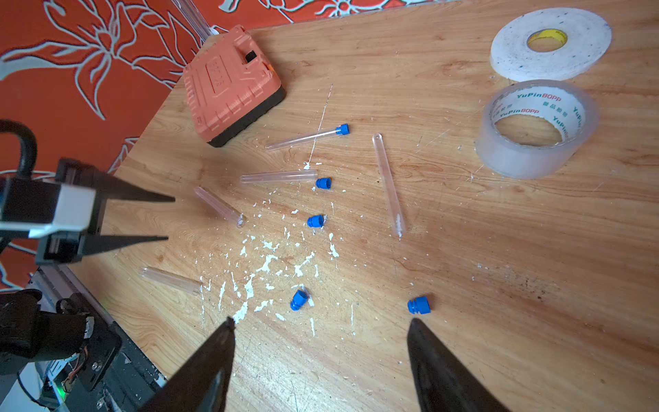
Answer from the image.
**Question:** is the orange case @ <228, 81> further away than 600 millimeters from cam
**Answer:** No.

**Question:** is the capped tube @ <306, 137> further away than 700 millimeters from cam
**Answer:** No.

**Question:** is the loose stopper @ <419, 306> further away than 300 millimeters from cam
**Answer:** No.

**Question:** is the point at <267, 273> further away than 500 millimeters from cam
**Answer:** No.

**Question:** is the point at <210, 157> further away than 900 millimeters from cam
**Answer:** No.

